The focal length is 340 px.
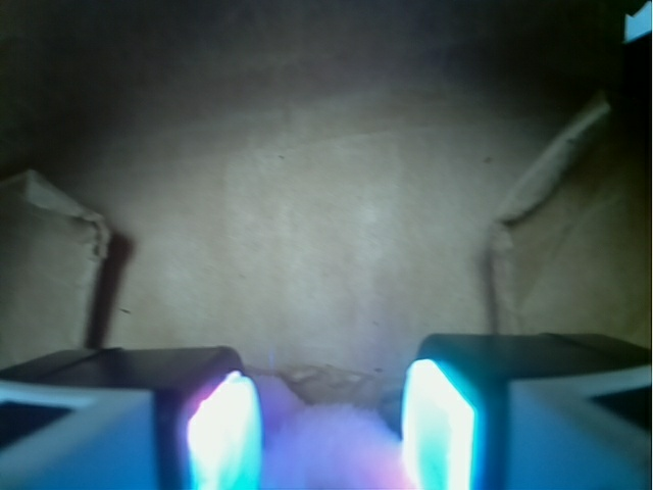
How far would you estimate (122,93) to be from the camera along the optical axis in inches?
3.80

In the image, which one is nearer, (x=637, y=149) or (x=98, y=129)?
(x=637, y=149)

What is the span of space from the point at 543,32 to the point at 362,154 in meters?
0.057

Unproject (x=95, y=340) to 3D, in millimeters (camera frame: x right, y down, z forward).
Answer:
(-61, 25, 92)

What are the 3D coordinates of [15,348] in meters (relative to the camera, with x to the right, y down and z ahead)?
(-0.089, 0.030, 0.094)

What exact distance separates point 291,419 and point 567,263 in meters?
0.074

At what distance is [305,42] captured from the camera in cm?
8.9

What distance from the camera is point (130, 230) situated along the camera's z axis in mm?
97

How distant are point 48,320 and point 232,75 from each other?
8.9cm

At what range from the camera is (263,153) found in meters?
0.095

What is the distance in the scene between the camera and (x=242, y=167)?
0.314 feet

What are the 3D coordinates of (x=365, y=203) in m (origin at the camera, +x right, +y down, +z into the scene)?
(0.015, -0.012, 0.088)

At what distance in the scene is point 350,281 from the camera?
85mm

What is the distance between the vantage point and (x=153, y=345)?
0.089 metres

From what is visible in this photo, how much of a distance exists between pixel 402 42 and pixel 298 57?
0.093 feet

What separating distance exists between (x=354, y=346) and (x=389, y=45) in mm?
79

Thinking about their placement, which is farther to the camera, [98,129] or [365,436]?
[98,129]

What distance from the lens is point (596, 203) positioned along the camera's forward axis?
7.5 cm

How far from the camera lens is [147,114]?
3.90 inches

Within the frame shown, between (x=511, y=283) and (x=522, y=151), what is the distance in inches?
1.37
